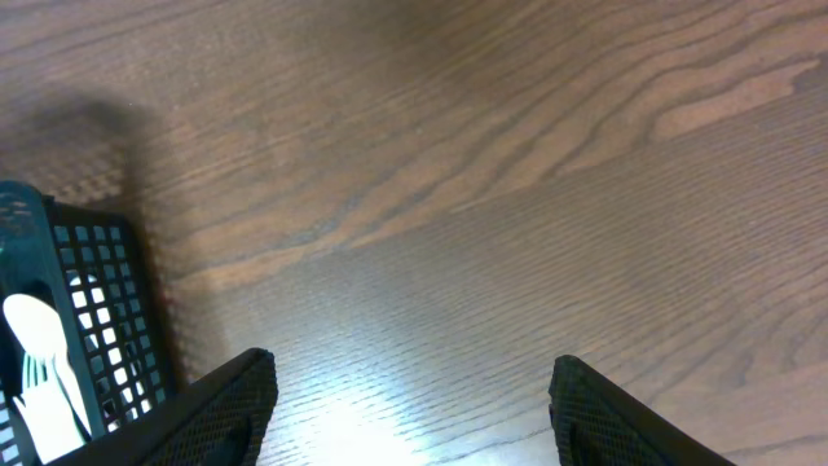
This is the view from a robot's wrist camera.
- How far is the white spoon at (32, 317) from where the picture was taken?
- 28.4 cm.
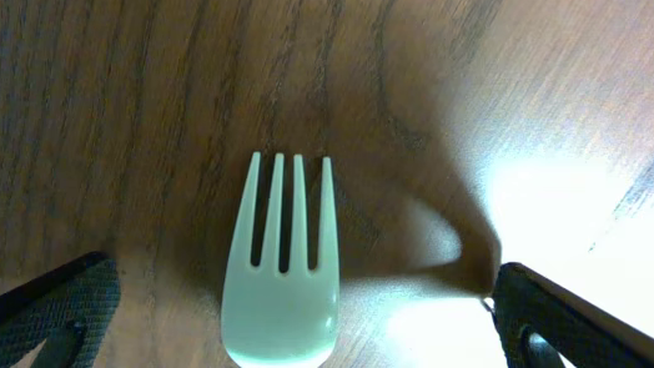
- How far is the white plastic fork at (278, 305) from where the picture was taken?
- 8.6 cm.
